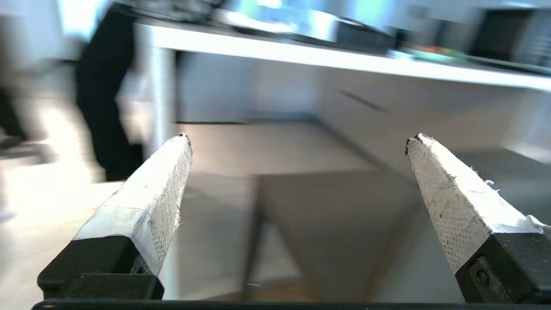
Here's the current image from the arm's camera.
depth of the blurred stool at (335, 206):
22.4 in
lens-to-point at (386, 96) distance:
74.8 in
3D distance between the point at (321, 184) and the point at (126, 141):
34.4 in
